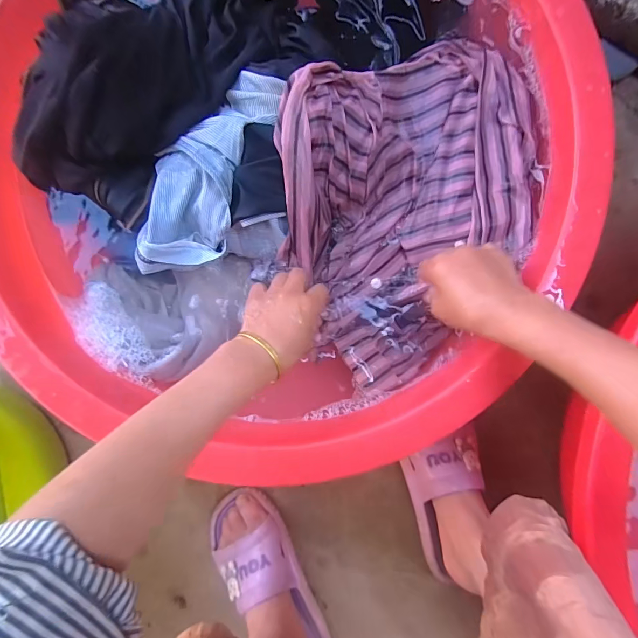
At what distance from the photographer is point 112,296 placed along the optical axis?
1.417 feet

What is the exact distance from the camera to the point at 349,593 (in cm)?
52.3

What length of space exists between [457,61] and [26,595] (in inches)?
21.72

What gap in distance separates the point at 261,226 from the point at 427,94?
0.24 meters

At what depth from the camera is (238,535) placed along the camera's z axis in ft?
1.63

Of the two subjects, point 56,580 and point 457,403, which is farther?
point 457,403

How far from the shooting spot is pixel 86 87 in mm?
328

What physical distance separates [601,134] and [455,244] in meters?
0.17

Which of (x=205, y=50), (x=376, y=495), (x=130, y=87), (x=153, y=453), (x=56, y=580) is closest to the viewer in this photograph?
(x=56, y=580)

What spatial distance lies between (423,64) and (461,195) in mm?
154

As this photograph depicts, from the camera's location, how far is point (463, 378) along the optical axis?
0.36 m

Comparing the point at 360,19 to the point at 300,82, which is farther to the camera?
the point at 360,19

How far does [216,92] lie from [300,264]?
0.19m

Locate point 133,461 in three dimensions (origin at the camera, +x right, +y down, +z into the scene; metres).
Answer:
(-0.119, 0.091, 0.236)

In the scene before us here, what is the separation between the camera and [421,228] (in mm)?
414

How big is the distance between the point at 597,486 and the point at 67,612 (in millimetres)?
401

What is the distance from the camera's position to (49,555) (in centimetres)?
18.0

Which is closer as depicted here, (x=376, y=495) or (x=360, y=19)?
(x=360, y=19)

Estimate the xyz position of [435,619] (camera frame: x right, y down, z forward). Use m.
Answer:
(0.162, 0.417, 0.510)

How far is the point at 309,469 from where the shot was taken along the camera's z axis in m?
0.37

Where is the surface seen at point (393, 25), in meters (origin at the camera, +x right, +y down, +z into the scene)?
(0.082, -0.324, 0.407)

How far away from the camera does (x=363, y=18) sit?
411 millimetres

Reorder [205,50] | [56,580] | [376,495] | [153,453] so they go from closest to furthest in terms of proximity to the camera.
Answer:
[56,580], [153,453], [205,50], [376,495]
